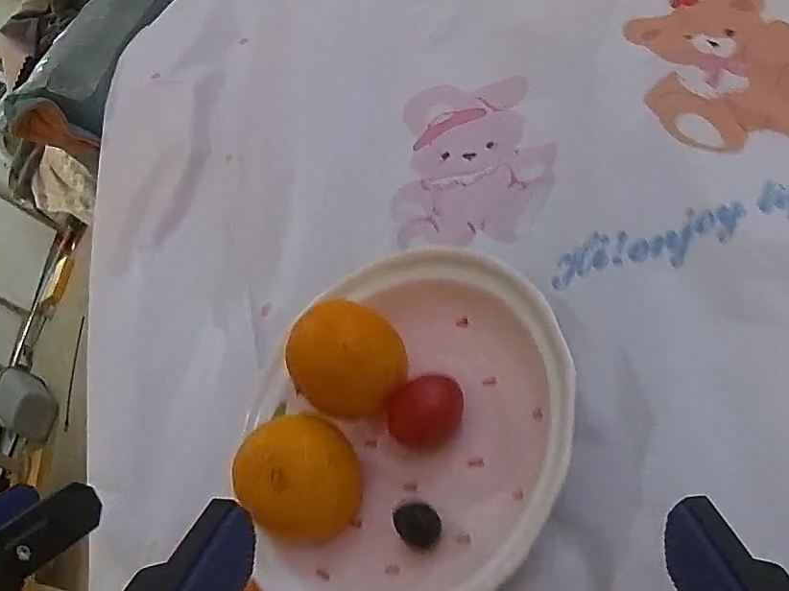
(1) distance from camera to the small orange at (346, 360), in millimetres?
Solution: 270mm
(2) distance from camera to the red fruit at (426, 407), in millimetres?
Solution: 267mm
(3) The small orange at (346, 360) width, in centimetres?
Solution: 6.0cm
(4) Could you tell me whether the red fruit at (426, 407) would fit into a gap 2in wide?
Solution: yes
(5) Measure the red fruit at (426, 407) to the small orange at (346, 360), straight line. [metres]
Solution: 0.043m
